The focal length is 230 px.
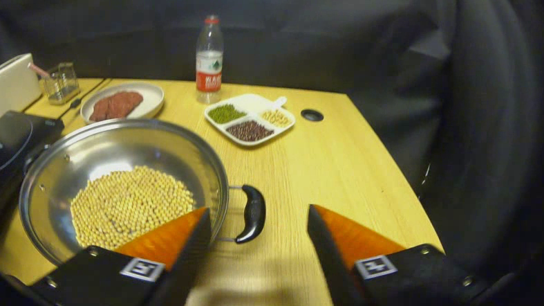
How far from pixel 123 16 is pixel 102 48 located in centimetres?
13.9

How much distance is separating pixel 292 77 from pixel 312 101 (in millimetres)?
96

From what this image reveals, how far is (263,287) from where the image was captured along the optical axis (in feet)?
0.67

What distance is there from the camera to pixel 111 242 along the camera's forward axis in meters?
0.19

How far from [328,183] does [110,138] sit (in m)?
0.35

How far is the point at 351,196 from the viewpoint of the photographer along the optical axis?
12.83 inches

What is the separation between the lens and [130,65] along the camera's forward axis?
0.52 meters

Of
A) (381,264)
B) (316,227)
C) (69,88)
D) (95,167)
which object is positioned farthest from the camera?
(69,88)

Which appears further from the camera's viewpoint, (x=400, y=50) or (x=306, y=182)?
(x=400, y=50)

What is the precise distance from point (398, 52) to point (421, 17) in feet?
0.49

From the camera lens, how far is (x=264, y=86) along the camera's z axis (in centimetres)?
58.5

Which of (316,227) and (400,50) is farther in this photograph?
(400,50)

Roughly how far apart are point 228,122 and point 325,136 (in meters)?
0.20

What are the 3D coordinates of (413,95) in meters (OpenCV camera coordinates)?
(0.439, -0.176, 0.558)

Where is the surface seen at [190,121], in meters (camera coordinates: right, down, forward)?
(-0.168, -0.071, 0.431)

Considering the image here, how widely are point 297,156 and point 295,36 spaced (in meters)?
0.35

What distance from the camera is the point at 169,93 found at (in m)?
0.51

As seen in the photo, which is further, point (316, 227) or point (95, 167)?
point (95, 167)

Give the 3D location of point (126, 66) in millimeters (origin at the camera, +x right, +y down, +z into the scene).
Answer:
(-442, -282, 514)

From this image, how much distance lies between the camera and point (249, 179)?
0.33m

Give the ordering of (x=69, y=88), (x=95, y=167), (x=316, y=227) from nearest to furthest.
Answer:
1. (x=316, y=227)
2. (x=95, y=167)
3. (x=69, y=88)

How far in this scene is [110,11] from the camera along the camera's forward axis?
0.38 meters

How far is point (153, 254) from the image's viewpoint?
0.289ft
